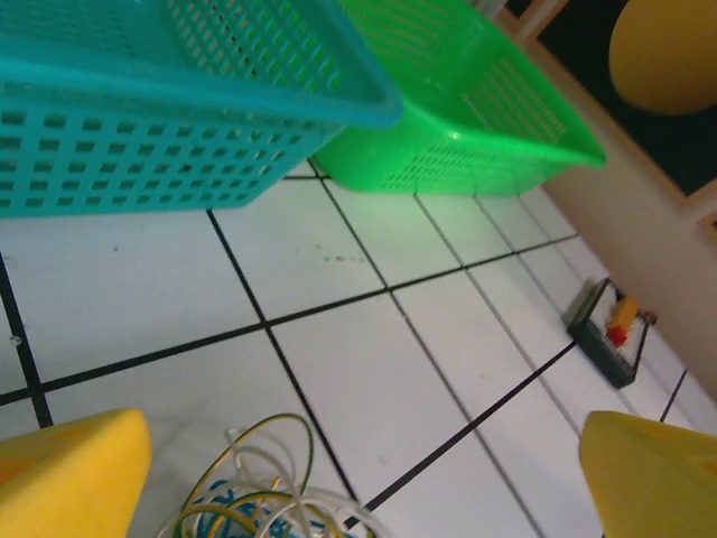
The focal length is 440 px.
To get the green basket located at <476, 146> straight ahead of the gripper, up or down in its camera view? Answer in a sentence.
Head up to aim at the green basket located at <476, 146>.
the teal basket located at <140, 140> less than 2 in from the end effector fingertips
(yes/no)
no
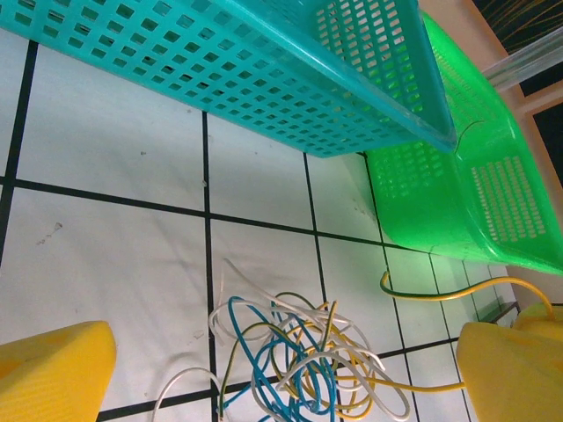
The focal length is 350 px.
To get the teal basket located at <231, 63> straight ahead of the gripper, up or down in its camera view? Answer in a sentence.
Head up to aim at the teal basket located at <231, 63>.
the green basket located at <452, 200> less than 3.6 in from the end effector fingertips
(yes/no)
no
